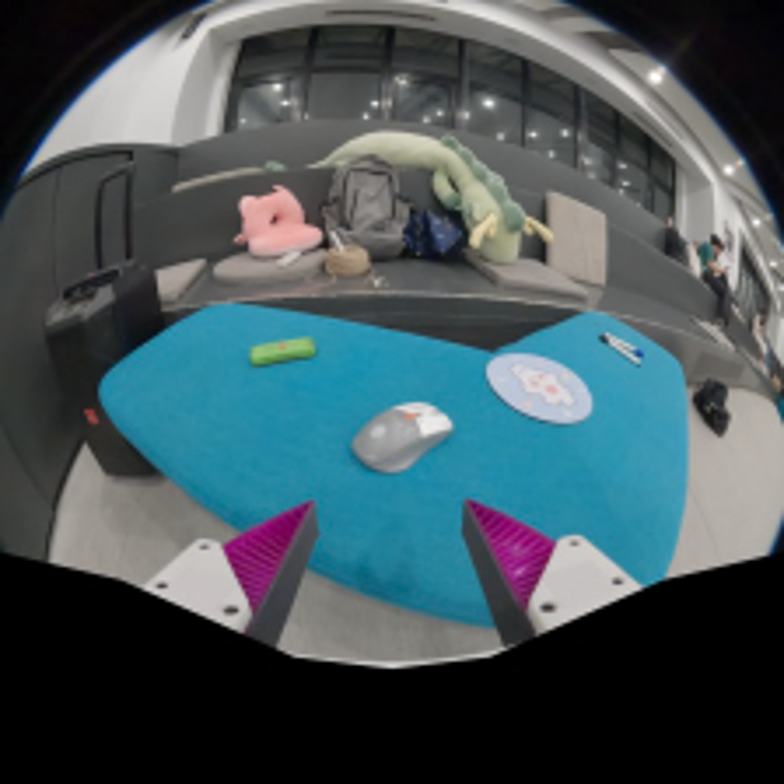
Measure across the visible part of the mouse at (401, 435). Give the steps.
Real size ≈ 5.9 cm
Edges: (384, 414), (416, 455)
Size in the image = √((416 − 384)² + (455 − 414)²) = 52 px
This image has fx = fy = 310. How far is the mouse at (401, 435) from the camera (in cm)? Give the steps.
Distance = focal length × real size ÷ size in the image = 310 × 5.9 ÷ 52 = 35.2 cm
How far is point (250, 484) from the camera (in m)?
0.297
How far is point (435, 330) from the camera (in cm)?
89.9
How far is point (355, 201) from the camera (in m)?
0.984
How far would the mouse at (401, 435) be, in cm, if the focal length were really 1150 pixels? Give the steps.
Distance = focal length × real size ÷ size in the image = 1150 × 5.9 ÷ 52 = 130.5 cm
